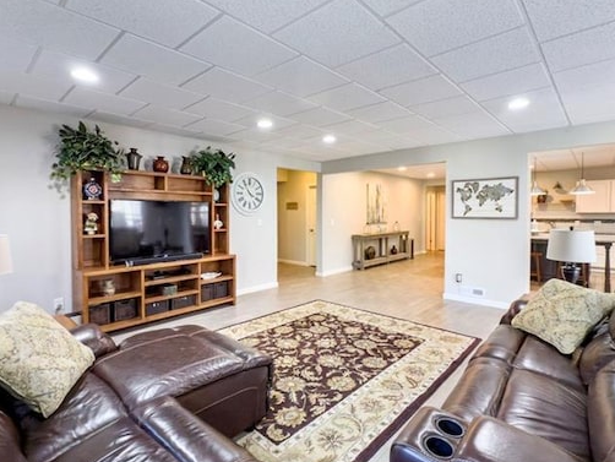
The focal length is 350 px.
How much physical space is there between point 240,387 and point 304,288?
4.04m

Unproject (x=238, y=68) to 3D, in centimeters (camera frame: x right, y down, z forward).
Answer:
(-50, -117, 257)

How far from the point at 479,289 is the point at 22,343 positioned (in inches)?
200

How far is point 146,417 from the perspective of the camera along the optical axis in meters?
1.44

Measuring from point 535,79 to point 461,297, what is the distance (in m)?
3.29

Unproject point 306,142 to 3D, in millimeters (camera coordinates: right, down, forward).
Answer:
(-8, -1267, 5108)

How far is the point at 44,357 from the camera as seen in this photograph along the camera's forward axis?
1.56 metres

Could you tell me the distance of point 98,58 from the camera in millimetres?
2425

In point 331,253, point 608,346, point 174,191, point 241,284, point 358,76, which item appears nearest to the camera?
point 608,346

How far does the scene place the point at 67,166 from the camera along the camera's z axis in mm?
3683

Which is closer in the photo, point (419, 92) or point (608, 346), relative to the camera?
point (608, 346)

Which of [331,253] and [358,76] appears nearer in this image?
[358,76]

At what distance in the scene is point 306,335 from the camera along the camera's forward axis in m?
3.65

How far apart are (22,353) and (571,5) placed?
3044mm

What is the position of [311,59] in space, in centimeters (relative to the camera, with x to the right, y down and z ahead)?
(3, -116, 241)

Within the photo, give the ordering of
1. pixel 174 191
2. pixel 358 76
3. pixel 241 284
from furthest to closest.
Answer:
pixel 241 284 > pixel 174 191 > pixel 358 76

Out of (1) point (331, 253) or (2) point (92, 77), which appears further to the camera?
(1) point (331, 253)

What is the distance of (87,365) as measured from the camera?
1.80 meters

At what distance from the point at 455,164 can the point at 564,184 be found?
4.59 m

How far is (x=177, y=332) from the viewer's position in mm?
2394

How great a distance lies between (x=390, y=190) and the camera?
30.8 feet

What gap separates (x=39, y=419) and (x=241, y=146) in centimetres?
447

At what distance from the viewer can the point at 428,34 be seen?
2.07 meters
